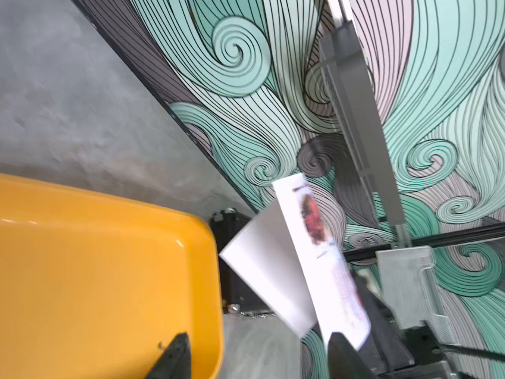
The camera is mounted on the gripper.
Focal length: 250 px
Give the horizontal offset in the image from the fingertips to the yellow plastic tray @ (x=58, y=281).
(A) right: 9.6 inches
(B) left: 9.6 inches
(B)
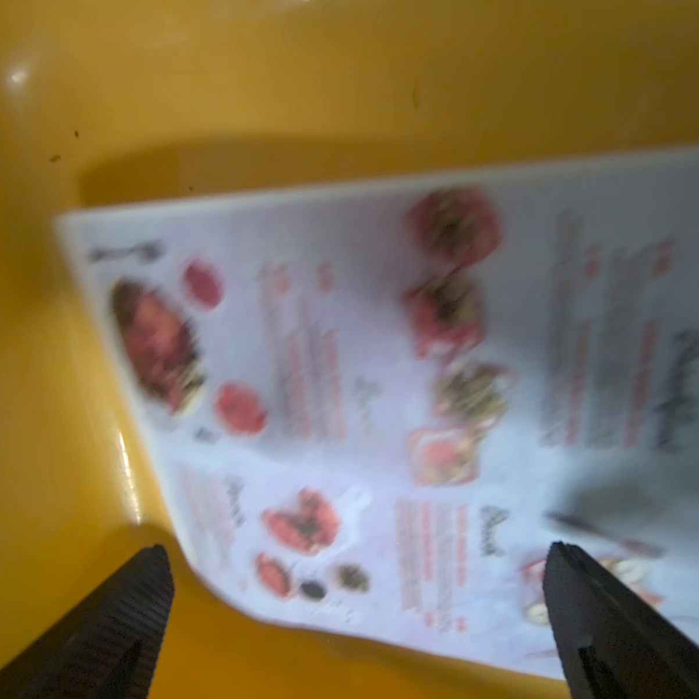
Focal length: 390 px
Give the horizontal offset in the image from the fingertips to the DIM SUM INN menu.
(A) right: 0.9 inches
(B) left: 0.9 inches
(A)
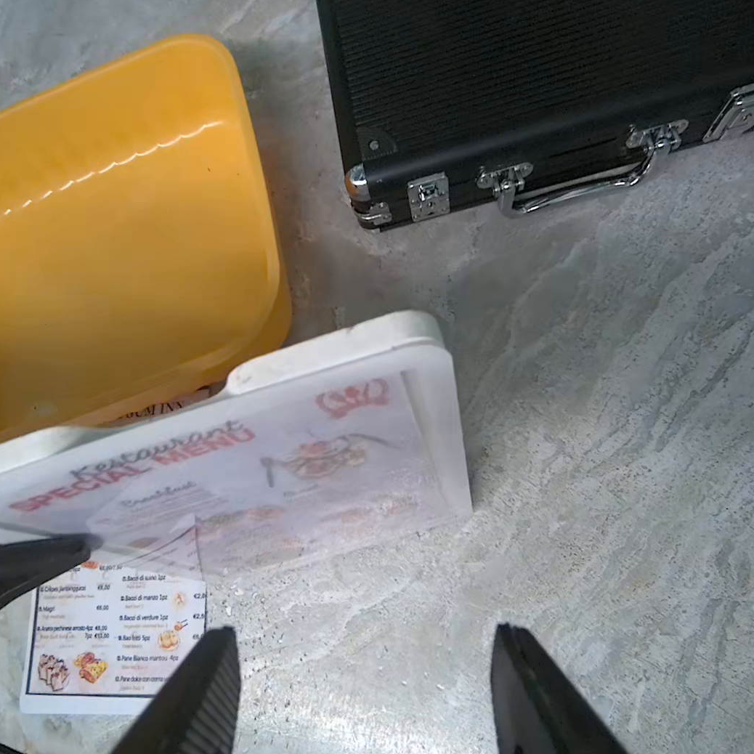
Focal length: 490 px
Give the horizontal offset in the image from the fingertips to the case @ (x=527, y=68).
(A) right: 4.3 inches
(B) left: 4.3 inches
(A)
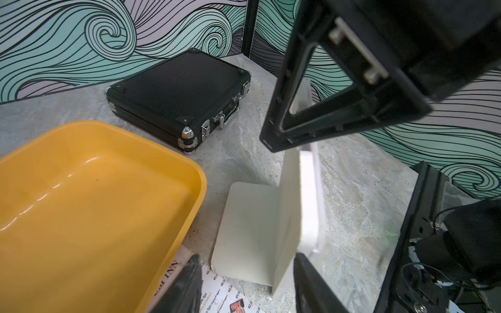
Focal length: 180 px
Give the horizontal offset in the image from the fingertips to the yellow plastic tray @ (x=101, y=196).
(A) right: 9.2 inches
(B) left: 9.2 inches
(B)
